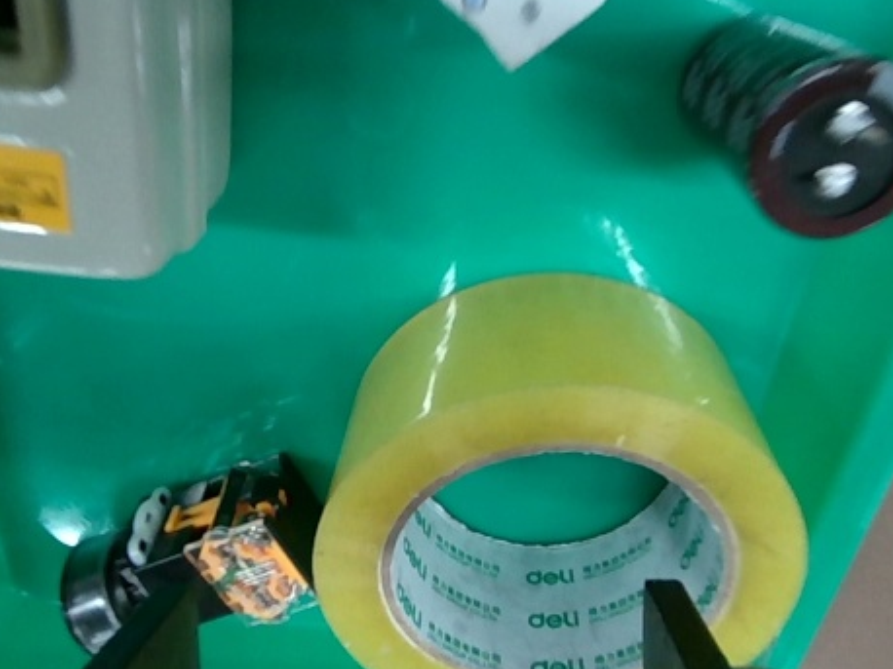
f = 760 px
> Before grasping, the arm should get the green tray @ 18,404 into the image centre. Should the camera yaw left or right?
A: left
B: right
A
> From which side should air be blown at the green tray @ 18,404 to move it away from the photo's middle, right or left?
A: right
B: left
A
